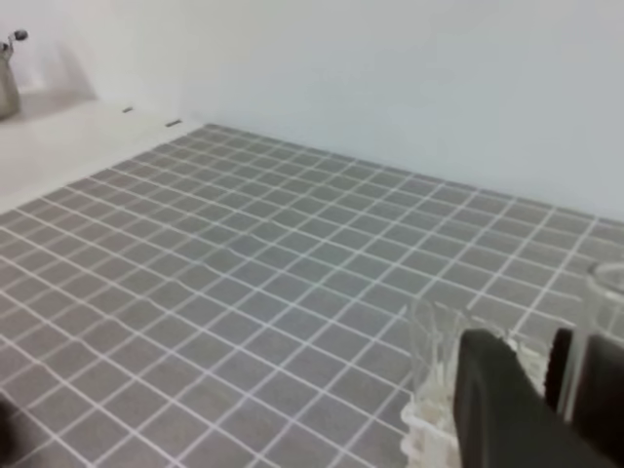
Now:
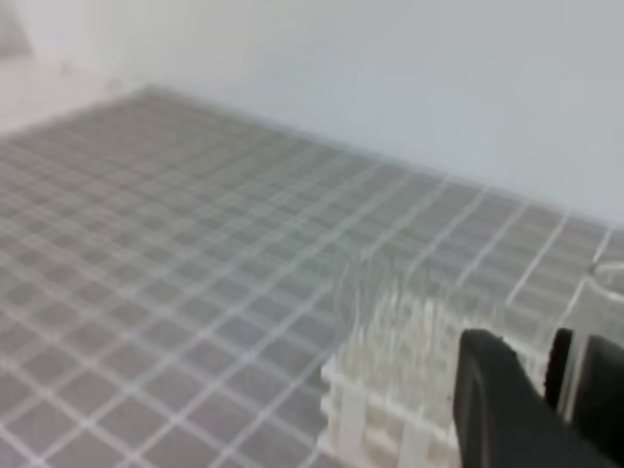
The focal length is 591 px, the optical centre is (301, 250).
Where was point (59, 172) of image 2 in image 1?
[131, 211]
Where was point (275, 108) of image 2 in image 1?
[331, 137]
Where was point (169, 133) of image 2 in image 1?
[229, 167]
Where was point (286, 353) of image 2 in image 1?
[360, 387]
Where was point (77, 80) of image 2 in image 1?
[140, 119]
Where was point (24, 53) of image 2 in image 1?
[89, 97]
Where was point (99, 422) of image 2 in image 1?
[185, 460]
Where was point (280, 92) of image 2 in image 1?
[335, 121]
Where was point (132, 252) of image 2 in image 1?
[203, 288]
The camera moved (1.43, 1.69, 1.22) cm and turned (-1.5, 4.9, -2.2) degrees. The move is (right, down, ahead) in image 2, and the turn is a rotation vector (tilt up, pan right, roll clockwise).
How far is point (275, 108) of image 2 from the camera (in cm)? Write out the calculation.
Match in image 1: (331, 137)
Lens distortion: small
With the camera's turn undone = (331, 137) rotated by (1.5, -4.9, 2.2) degrees = (285, 121)
Shift in y = 121 - 108 = 13 px
Pixels from centre = 121 - 250 = -129 px
Depth = (focal length * move down - pixels from centre * move ahead) / shift = (591 * 1.69 - (-129) * 1.22) / 13 = (998.79 - (-157.38)) / 13 = 1156.17 / 13 = 88.9 cm
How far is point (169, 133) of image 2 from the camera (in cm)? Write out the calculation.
Match in image 1: (229, 167)
Lens distortion: small
With the camera's turn undone = (229, 167) rotated by (1.5, -4.9, 2.2) degrees = (180, 146)
Shift in y = 146 - 133 = 13 px
Pixels from centre = 146 - 250 = -104 px
Depth = (focal length * move down - pixels from centre * move ahead) / shift = (591 * 1.69 - (-104) * 1.22) / 13 = (998.79 - (-126.88)) / 13 = 1125.67 / 13 = 86.6 cm
